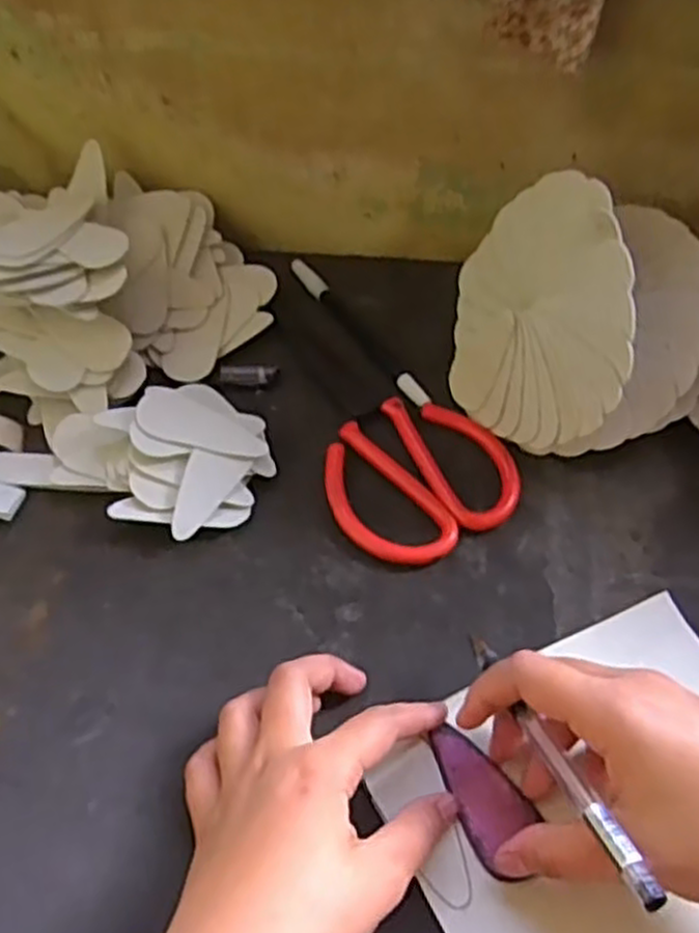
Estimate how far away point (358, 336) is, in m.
0.499
